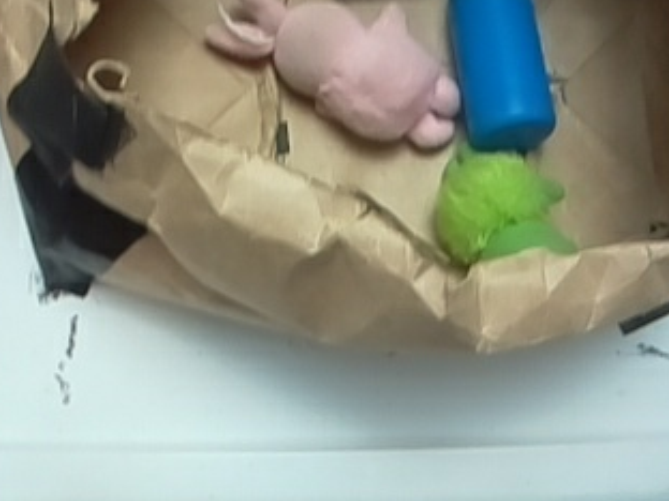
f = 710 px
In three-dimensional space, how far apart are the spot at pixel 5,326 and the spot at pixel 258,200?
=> About 14.6 cm
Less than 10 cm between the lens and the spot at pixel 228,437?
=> No
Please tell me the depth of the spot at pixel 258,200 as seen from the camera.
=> About 18.8 cm
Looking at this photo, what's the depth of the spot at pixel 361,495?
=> About 26.9 cm
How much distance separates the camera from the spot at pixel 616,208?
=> About 30.0 cm
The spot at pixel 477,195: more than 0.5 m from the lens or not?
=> No
